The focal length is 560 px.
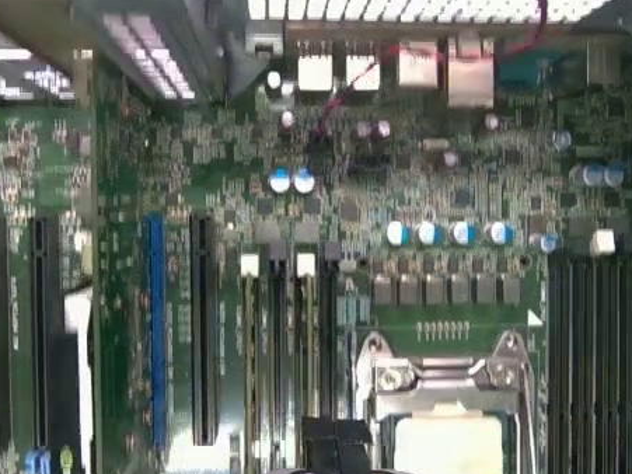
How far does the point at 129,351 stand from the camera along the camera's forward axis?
176mm

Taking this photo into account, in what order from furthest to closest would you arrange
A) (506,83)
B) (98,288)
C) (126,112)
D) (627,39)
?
(506,83) > (627,39) > (126,112) > (98,288)

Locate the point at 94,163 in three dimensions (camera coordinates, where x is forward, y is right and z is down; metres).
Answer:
(0.146, -0.059, -0.020)

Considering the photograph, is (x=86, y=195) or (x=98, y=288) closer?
(x=98, y=288)

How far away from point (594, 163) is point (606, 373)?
0.283 ft

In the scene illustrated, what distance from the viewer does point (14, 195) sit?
0.694ft

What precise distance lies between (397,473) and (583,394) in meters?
0.142

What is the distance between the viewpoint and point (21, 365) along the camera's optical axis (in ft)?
0.702

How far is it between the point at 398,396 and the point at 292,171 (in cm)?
9.8

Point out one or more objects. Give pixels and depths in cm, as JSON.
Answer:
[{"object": "CPU socket", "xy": [447, 377], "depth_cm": 22.4}]

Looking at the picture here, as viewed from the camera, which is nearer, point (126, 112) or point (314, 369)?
point (126, 112)

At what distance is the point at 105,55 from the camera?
15.0 centimetres

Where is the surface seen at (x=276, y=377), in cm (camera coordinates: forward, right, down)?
(22.1, -1.6, 5.6)

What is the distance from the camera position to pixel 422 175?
0.225 meters

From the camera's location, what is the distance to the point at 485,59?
197 mm

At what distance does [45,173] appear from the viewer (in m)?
0.213

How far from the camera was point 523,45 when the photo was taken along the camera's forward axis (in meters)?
0.205

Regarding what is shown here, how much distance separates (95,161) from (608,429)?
0.728ft
